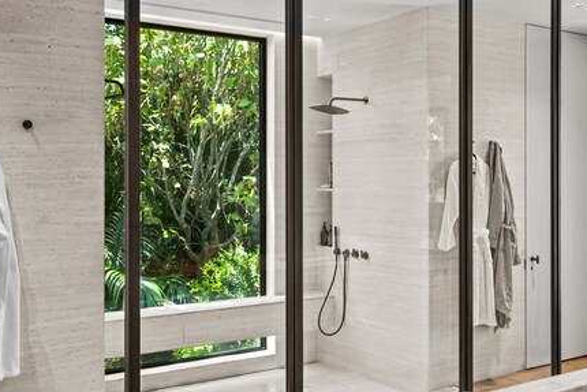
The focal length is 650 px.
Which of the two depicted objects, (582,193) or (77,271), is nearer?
(77,271)

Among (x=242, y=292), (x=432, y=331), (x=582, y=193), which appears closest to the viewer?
(x=242, y=292)

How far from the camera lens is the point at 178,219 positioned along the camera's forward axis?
2.72 m

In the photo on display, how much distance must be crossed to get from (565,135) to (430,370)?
2.77 metres

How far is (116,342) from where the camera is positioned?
308cm

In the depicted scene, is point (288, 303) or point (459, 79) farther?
point (459, 79)

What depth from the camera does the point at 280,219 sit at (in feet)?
9.52

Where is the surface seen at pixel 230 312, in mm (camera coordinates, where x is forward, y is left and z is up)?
(2823, 273, -499)

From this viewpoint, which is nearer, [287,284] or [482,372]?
[287,284]

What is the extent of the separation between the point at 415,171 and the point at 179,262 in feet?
4.23

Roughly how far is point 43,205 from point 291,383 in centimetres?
136

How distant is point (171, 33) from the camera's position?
2.67 metres

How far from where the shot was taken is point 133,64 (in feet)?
8.40

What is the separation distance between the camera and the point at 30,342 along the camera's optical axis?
2.89 meters

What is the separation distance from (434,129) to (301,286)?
1.10 meters

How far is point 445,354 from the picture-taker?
135 inches

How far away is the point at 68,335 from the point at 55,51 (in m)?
1.29

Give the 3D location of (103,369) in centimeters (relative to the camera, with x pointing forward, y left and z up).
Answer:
(304, 88, -80)

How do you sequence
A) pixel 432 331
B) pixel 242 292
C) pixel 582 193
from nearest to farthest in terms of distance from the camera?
pixel 242 292
pixel 432 331
pixel 582 193

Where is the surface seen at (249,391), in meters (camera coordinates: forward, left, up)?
(2.87, 0.19, -0.85)

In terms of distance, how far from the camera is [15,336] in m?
2.74

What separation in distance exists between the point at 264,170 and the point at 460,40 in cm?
139

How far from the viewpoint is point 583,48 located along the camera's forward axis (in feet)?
17.4
